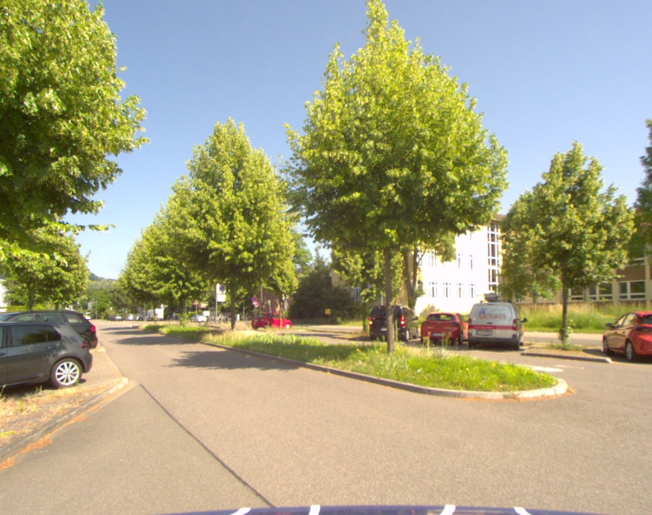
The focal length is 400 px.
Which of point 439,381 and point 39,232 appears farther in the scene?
point 439,381

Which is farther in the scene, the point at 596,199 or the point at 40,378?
the point at 596,199

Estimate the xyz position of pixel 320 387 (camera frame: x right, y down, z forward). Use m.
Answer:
(-0.13, 2.68, 7.95)

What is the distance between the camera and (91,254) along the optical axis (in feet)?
84.1

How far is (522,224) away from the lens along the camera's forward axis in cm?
1362

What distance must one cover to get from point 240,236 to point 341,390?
397 inches

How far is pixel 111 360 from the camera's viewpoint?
44.9 ft

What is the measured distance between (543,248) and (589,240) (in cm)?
126

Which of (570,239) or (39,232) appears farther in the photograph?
(570,239)

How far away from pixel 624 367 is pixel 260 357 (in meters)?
10.2

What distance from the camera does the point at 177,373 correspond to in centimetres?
1023

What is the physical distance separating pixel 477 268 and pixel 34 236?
163 feet

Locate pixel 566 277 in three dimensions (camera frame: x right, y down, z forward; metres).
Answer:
(8.07, 0.71, 13.68)

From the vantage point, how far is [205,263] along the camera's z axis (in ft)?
64.0

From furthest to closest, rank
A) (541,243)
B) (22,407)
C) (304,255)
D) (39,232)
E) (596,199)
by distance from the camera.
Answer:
(304,255)
(541,243)
(596,199)
(22,407)
(39,232)

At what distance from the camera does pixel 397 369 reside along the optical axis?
830 centimetres

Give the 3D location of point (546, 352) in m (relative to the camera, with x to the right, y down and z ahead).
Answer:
(7.47, 3.23, 13.43)

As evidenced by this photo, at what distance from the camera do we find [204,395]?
24.7 ft

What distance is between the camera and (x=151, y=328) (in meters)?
32.0

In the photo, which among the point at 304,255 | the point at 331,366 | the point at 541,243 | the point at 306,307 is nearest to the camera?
the point at 331,366

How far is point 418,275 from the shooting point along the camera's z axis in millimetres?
44373

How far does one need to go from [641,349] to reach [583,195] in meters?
5.23

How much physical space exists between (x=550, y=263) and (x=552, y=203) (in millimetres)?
1871
